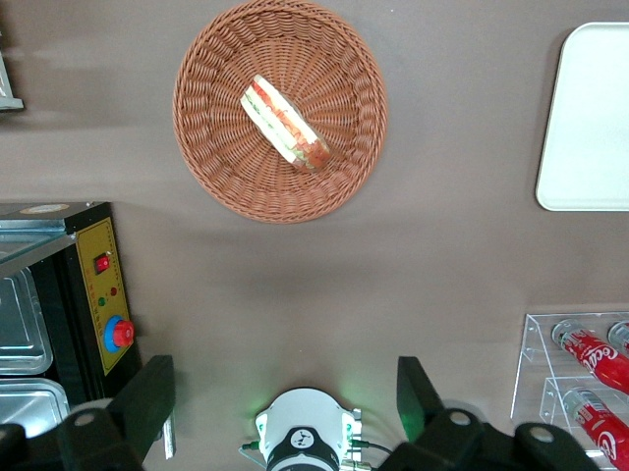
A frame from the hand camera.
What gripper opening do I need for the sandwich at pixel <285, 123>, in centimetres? 5.2 centimetres
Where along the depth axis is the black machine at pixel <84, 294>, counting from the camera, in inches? 20.9 inches
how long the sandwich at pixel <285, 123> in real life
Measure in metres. 0.147 metres
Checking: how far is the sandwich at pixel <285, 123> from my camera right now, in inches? 18.8 inches
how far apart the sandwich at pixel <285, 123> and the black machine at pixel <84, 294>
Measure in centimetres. 36.7 centimetres
